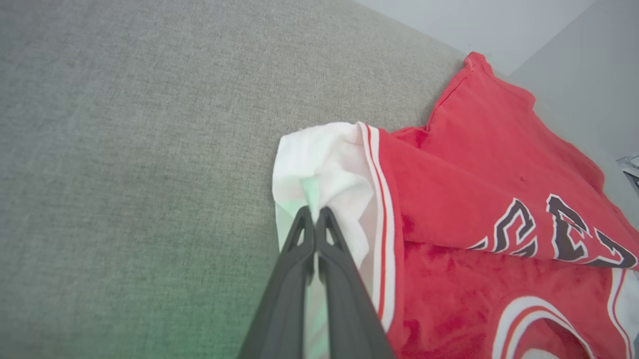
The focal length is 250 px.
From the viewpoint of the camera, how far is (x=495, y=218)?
0.149 metres

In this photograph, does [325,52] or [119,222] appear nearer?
[119,222]

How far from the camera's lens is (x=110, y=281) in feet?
0.314

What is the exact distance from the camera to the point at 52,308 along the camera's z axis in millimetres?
87

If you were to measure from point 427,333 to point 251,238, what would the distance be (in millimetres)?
100

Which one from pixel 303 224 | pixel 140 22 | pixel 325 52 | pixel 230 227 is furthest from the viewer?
pixel 325 52

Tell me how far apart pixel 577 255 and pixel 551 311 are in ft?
0.164

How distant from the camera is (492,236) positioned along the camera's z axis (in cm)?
14.5

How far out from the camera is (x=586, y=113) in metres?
0.404

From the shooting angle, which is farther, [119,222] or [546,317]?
[546,317]

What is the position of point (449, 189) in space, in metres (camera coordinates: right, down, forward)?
(0.079, 0.010, 0.145)

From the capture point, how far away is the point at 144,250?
0.339ft

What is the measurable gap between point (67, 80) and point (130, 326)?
4.85 inches

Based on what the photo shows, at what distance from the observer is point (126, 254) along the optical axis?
101 millimetres

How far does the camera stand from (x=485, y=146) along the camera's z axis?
20.2 centimetres

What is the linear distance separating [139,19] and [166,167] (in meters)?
0.109

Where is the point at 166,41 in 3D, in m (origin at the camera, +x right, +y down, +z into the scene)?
(-0.093, -0.081, 0.149)

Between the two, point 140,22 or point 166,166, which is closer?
point 166,166

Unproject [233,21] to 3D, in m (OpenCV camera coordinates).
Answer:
(-0.061, -0.111, 0.178)

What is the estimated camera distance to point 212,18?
6.76 inches

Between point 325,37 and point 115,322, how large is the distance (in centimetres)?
22.4

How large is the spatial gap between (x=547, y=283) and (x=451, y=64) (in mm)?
217

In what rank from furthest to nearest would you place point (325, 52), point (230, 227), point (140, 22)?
point (325, 52), point (140, 22), point (230, 227)
